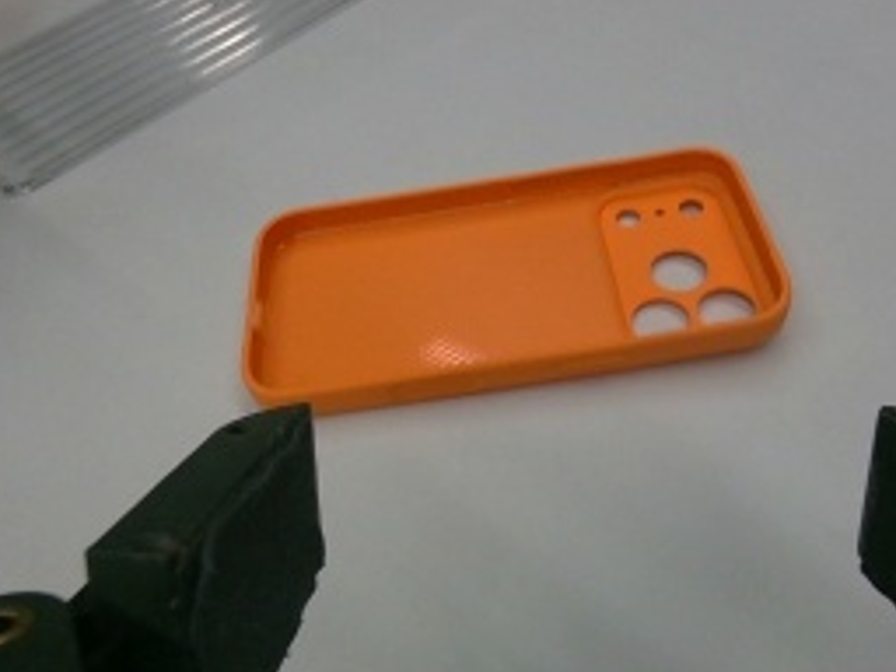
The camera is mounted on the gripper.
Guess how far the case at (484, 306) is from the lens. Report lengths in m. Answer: About 0.228 metres.
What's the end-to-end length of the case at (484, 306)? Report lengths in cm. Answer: About 15.5 centimetres.
